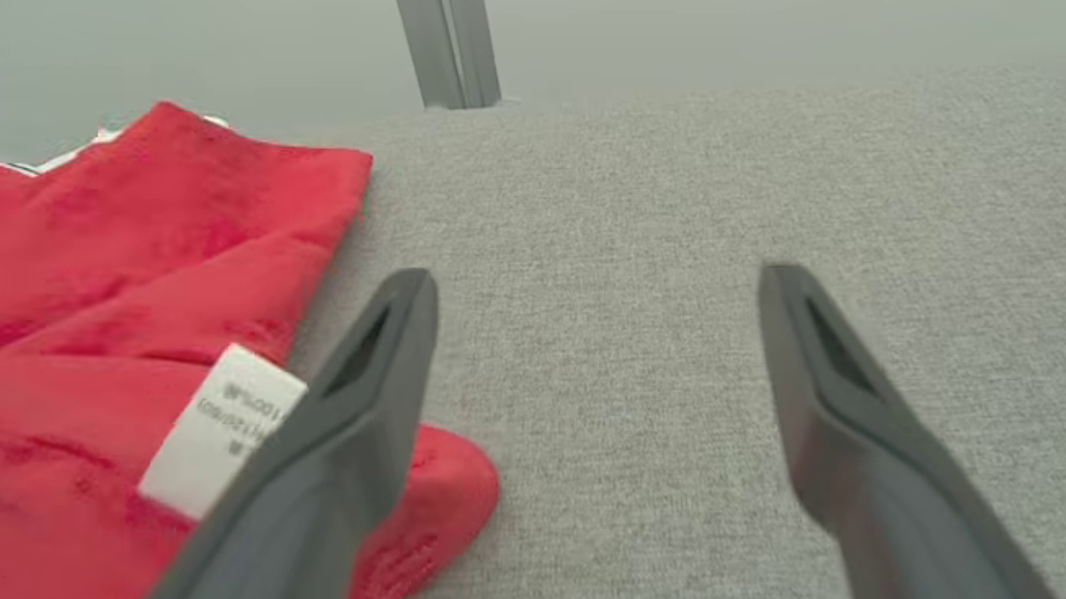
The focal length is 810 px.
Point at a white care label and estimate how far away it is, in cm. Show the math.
Pixel: (245, 397)
Edges: (164, 505), (270, 362)
Size in the image = √((270 - 164)² + (505 - 362)²) = 178 px
Actual size ≈ 3.2 cm
Distance from the camera = focal length · actual size / size in the image = 810 · 3.2 / 178 = 14.6 cm
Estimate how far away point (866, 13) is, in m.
0.693
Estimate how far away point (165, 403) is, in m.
0.175
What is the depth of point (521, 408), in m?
0.237
